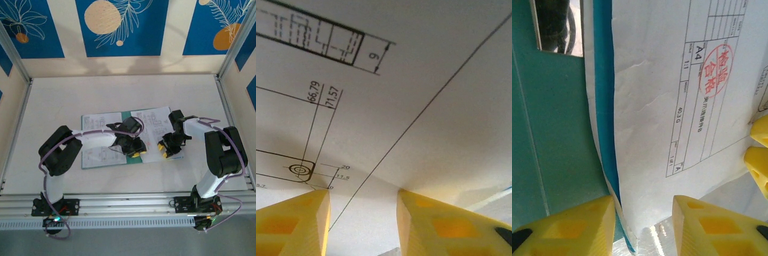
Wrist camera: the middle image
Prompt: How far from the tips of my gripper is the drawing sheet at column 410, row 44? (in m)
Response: approx 0.069 m

